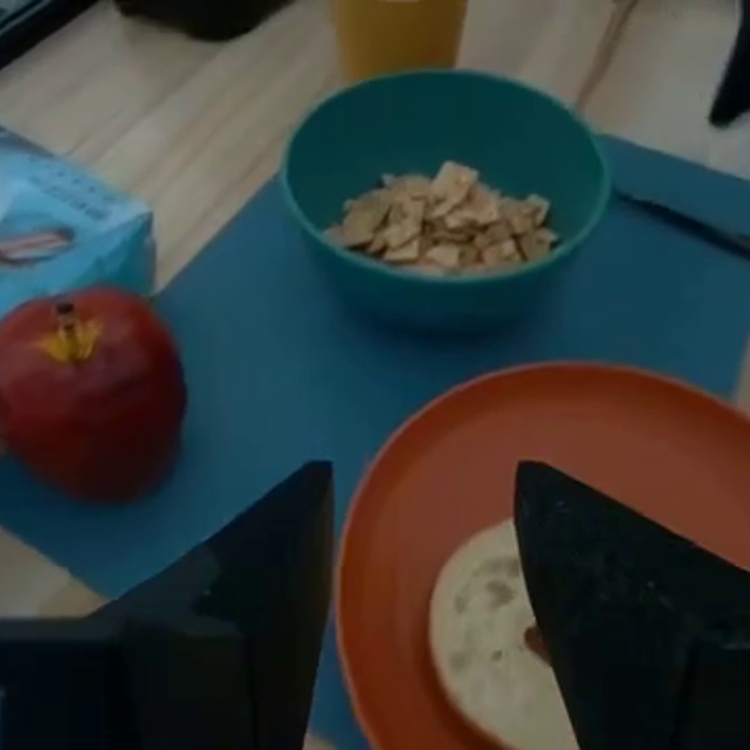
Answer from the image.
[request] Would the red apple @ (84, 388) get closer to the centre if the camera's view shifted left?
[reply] yes
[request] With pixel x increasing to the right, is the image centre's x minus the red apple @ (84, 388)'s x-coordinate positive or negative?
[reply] positive
